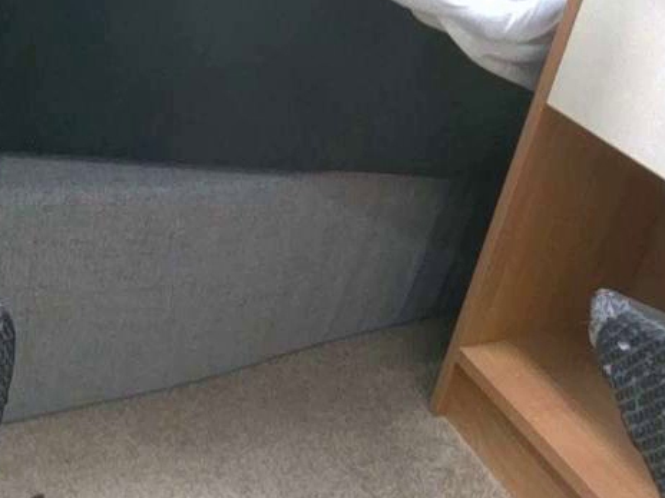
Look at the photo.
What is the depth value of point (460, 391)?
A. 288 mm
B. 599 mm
B.
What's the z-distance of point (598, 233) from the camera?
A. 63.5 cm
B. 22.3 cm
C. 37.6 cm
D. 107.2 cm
A.
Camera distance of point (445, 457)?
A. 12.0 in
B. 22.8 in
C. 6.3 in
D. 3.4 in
B.
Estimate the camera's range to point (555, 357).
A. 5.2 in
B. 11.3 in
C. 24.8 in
C.
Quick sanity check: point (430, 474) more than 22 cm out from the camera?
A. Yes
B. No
A.
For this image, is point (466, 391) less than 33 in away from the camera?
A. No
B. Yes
B.
